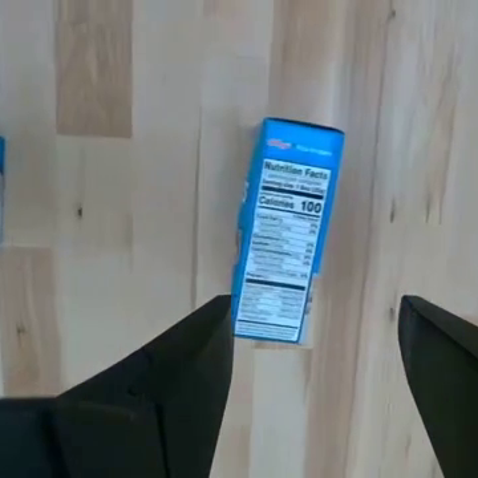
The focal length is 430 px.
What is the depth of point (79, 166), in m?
0.281
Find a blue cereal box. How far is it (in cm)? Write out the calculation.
Location: (280, 287)
Opposite edges: (260, 340), (303, 123)
Size in the image = sqrt((303 - 260)^2 + (340 - 123)^2) = 221 px
True size ≈ 12.3 cm
Distance from the camera = focal length * true size / size in the image = 430 * 12.3 / 221 = 23.9 cm
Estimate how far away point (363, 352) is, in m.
0.332
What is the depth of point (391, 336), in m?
0.332
